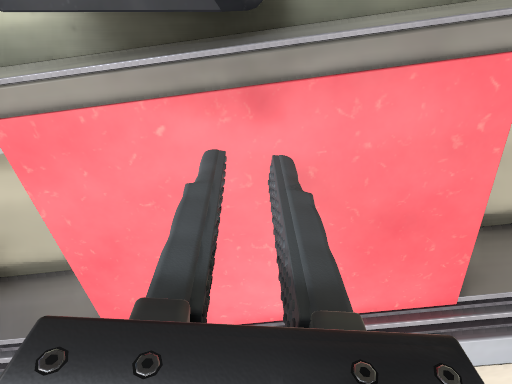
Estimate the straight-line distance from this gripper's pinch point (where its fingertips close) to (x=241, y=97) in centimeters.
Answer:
5.2

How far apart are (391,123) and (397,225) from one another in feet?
0.279

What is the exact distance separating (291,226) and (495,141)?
18.4cm

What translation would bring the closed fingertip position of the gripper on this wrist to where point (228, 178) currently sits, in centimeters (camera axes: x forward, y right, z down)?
(5.7, -1.5, 0.3)

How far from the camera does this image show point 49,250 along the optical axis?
1.248 ft

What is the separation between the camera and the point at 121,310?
0.295 m

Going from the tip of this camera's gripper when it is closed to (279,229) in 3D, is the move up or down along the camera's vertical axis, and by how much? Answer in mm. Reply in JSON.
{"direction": "down", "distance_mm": 26}

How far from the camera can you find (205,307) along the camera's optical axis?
0.079m

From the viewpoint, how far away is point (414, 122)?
0.205m

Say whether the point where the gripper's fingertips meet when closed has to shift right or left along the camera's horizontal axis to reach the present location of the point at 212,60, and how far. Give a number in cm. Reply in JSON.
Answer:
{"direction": "left", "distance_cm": 2.1}

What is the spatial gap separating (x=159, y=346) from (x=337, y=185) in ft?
0.625

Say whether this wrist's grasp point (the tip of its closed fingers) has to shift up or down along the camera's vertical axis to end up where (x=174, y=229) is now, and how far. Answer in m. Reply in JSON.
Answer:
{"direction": "down", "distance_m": 0.025}

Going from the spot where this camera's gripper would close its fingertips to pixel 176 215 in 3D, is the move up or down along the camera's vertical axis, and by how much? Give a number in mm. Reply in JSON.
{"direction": "down", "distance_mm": 21}

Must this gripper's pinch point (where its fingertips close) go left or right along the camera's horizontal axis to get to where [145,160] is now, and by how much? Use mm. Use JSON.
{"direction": "left", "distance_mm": 70}

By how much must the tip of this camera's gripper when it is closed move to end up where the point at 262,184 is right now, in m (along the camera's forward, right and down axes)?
(0.060, 0.009, 0.008)

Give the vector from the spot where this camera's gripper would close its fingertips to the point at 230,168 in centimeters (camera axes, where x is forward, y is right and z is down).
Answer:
(5.2, -1.3, -0.3)

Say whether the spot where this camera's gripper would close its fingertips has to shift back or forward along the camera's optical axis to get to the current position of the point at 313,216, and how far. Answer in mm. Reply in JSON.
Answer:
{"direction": "back", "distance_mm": 51}

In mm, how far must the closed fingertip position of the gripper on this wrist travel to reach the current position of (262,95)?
53

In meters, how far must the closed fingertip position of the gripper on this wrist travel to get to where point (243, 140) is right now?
0.047

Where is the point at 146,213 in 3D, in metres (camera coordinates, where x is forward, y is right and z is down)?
(0.239, -0.081, 0.016)
